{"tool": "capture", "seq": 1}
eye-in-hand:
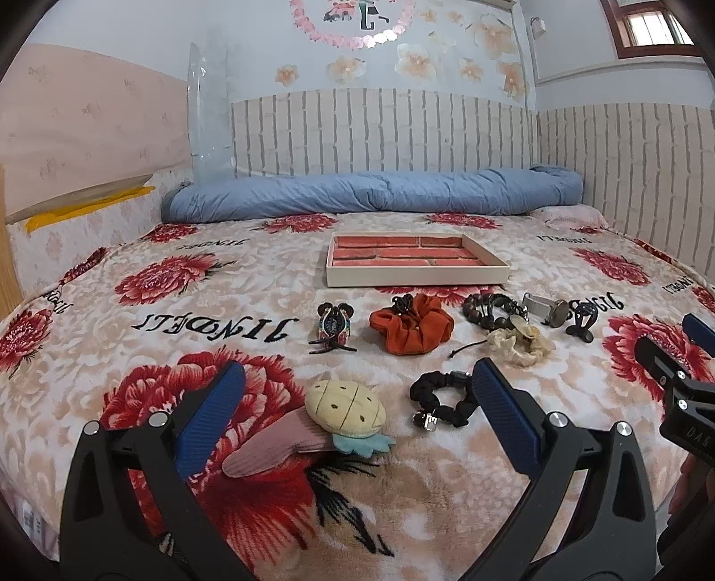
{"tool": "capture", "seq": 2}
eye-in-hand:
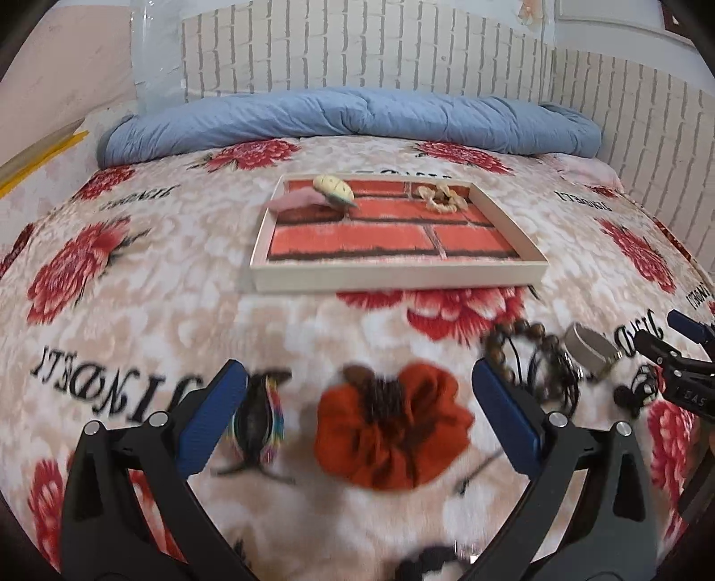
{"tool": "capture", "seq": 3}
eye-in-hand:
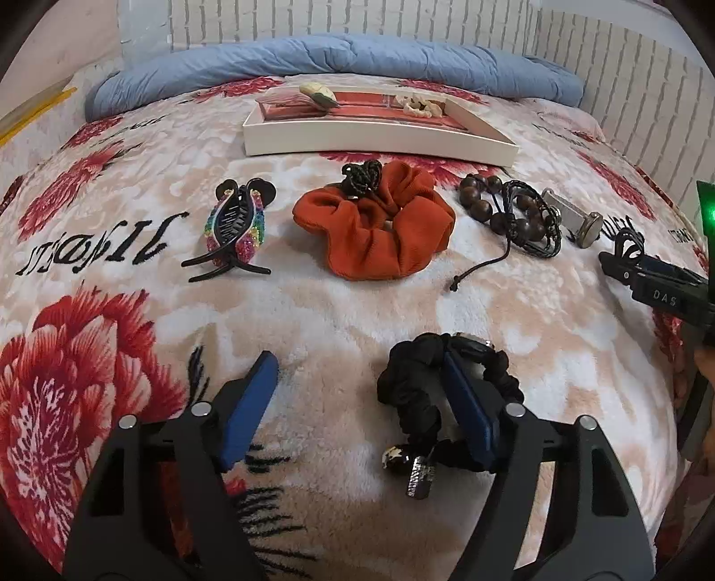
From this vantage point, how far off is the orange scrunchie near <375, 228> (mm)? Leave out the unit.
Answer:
155
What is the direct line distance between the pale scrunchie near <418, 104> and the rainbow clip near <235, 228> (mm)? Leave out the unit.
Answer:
406
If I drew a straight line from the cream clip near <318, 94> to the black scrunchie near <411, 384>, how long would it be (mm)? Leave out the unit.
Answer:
395
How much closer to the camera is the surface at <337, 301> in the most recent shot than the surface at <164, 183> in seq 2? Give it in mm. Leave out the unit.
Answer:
357
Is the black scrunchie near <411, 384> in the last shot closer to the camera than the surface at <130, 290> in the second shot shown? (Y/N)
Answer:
Y
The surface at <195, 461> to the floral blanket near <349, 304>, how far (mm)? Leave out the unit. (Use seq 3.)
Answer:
108
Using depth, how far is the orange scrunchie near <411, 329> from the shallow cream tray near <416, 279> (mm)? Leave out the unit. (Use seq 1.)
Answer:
151
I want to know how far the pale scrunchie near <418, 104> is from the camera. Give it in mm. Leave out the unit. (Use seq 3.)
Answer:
394
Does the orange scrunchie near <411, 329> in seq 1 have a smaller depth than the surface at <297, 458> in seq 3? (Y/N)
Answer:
N
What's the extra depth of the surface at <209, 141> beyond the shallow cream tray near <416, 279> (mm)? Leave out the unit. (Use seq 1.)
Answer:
786
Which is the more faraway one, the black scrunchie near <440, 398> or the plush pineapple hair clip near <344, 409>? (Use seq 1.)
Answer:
black scrunchie
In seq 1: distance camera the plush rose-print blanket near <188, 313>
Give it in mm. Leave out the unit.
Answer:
371
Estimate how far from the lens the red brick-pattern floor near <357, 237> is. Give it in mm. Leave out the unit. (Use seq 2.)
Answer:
334
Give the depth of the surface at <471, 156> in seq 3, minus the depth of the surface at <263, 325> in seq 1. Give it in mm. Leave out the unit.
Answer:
-63
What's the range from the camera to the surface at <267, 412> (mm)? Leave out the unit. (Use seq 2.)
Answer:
155
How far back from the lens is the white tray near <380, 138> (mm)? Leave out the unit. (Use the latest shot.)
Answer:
259
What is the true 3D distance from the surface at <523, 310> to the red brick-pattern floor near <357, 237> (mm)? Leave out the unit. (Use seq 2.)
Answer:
214
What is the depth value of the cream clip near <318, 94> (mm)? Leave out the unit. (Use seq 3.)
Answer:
328
